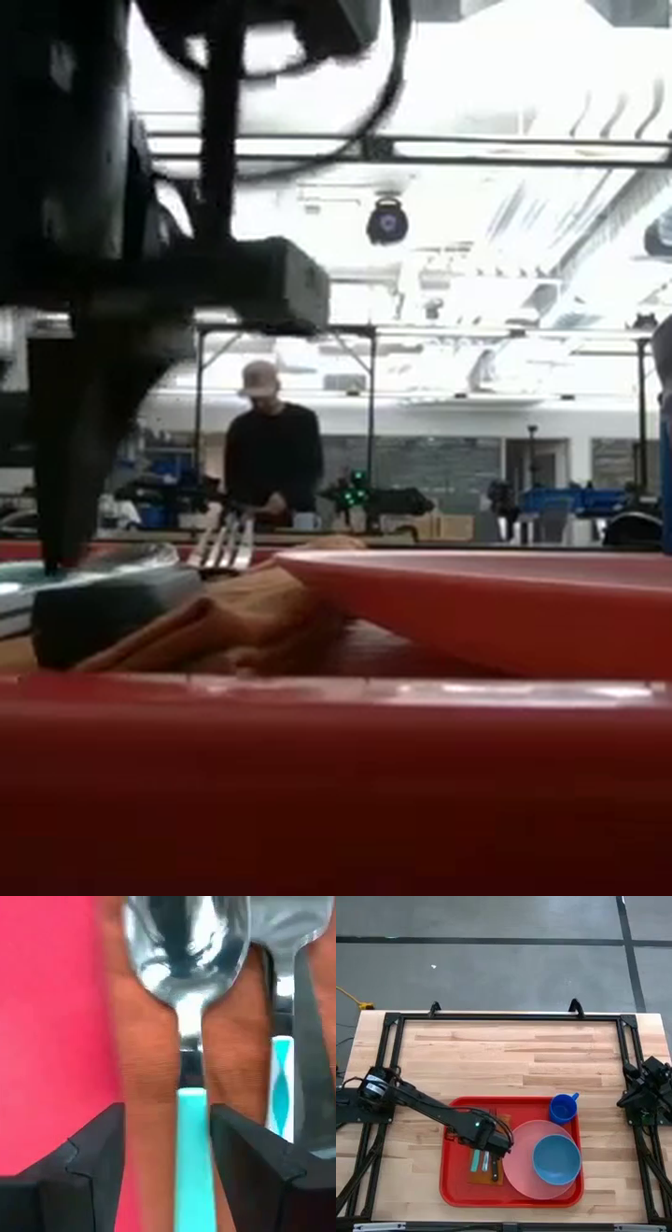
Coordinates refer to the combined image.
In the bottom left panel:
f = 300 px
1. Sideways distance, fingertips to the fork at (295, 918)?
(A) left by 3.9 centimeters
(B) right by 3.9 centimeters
B
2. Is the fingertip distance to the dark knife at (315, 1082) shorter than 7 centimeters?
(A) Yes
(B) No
A
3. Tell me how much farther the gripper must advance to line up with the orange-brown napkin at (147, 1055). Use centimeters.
1.3 centimeters
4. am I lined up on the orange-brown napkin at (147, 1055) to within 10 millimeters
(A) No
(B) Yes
A
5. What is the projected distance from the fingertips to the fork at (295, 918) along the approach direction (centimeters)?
1.2 centimeters
